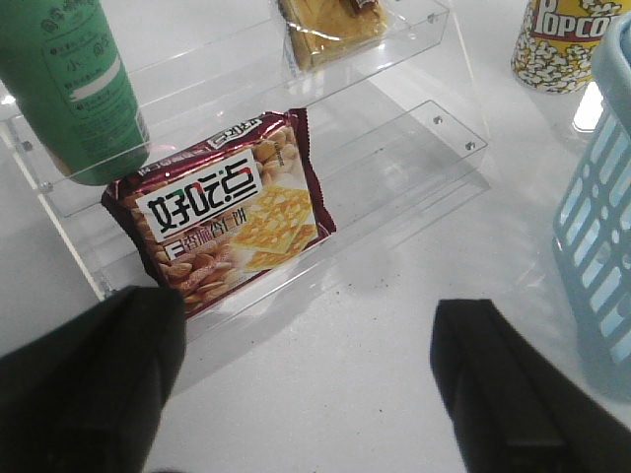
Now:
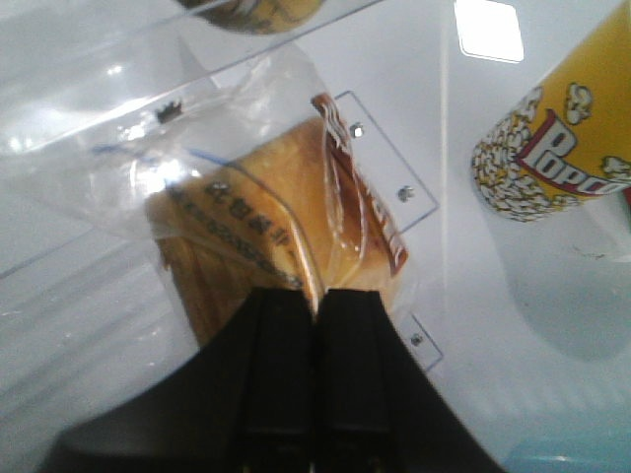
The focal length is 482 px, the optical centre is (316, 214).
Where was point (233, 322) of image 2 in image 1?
on the gripper
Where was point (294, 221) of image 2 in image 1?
out of view
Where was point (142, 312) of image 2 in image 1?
hidden
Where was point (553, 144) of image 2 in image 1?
[546, 5]
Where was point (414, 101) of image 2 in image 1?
[463, 37]
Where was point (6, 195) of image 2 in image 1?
[210, 97]
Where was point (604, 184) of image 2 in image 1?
[592, 22]
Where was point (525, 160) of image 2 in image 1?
[535, 30]
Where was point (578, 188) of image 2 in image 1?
[576, 34]
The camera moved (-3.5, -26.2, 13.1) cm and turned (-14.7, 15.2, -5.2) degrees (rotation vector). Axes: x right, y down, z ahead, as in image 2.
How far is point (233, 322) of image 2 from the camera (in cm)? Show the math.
Match in image 1: it moves with the camera, so can't triangulate
Depth by eye ≈ 9.8 cm
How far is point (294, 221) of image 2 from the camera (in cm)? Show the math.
Match in image 1: out of view, so can't triangulate
Depth by eye ≈ 14.6 cm
